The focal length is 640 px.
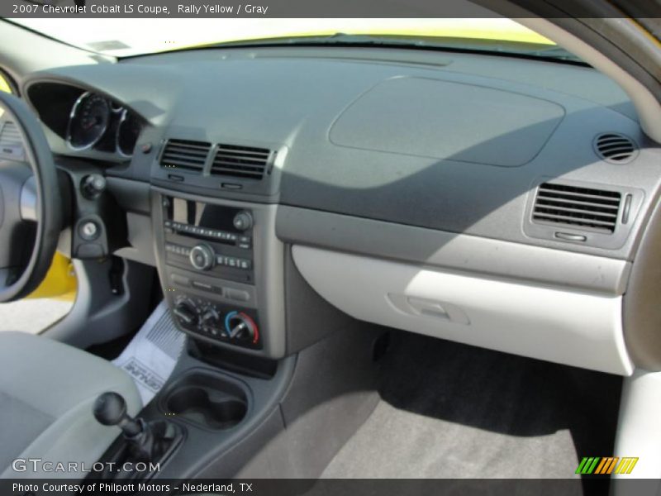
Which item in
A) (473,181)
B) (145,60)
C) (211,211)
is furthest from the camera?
(145,60)

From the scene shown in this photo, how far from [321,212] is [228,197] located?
25 centimetres

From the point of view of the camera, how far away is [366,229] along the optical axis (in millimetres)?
1451

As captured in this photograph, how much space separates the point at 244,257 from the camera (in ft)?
5.37

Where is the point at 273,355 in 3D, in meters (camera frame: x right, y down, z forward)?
(-0.15, 0.29, 1.74)

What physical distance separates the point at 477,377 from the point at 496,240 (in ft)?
3.63

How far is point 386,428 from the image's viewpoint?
2.16 meters

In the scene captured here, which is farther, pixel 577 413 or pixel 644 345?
pixel 577 413

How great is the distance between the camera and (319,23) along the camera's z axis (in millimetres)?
2217

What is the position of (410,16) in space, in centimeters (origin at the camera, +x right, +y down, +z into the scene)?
(24, -71, 196)

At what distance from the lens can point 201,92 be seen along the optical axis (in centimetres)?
185

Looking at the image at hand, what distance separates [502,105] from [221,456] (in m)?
1.13

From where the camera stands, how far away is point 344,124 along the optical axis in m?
1.55

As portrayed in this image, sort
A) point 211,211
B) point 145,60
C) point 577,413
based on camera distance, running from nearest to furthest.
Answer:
point 211,211, point 577,413, point 145,60

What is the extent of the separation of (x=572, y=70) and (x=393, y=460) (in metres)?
1.28

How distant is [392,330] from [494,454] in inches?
21.5

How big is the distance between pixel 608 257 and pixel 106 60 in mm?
2113

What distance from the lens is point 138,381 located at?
2203mm

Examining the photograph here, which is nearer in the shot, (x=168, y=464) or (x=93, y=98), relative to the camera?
(x=168, y=464)

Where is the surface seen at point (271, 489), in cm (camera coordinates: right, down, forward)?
(-17, 68, 181)

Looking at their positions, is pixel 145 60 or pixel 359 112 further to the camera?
pixel 145 60

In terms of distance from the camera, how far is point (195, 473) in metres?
1.64

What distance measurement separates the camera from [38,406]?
162 cm
